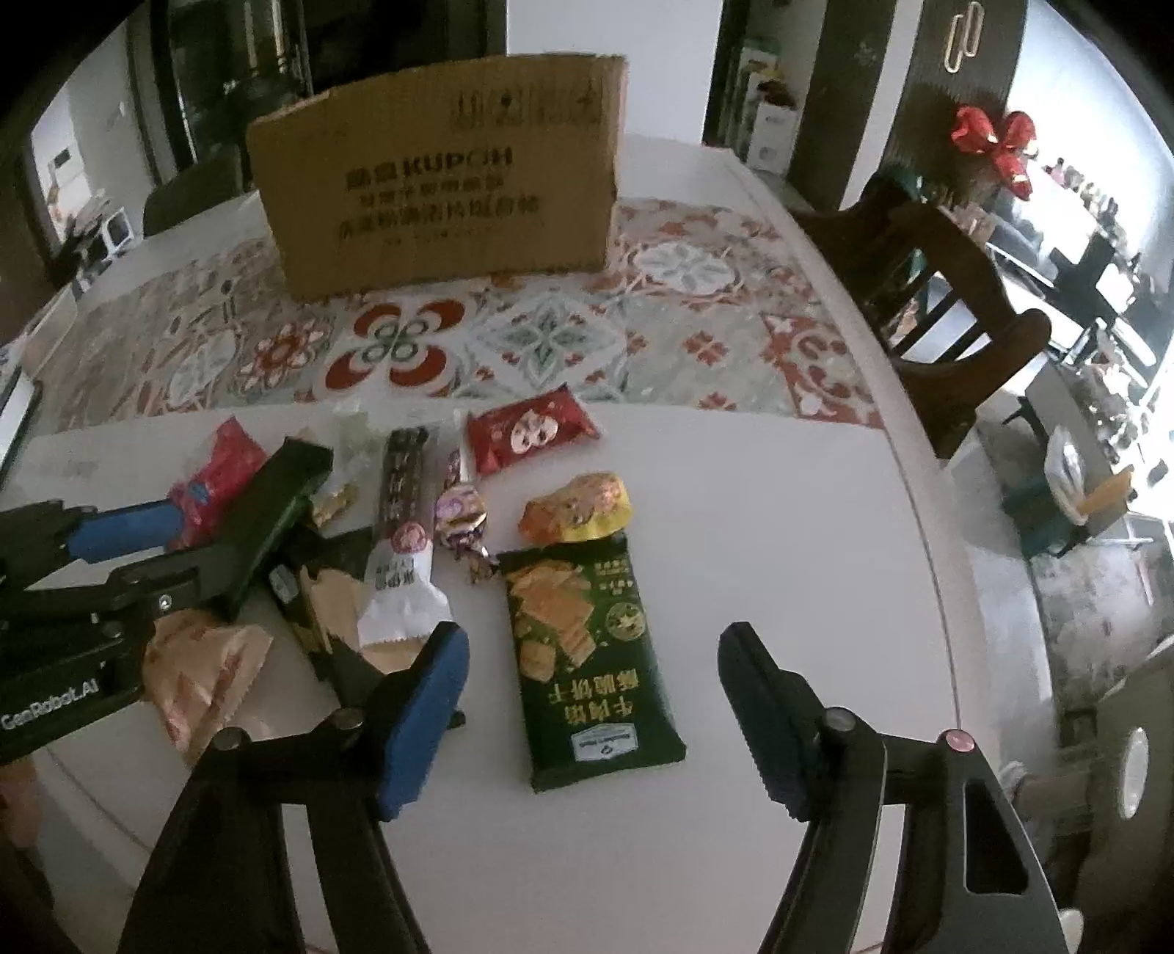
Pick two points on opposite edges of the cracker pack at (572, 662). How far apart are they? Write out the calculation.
True size: about 4.5 cm
Endpoints: (517, 673), (652, 647)
Size in pixels = sqrt((652 - 517)^2 + (673 - 647)^2) = 137 px
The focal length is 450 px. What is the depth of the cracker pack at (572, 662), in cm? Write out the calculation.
Depth = focal length * true size / size in pixels = 450 * 4.5 / 137 = 14.8 cm
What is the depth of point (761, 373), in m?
0.232
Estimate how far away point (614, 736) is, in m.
0.129
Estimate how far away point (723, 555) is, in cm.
17.6
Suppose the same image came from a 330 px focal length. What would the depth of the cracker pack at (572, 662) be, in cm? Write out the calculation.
Depth = focal length * true size / size in pixels = 330 * 4.5 / 137 = 10.8 cm
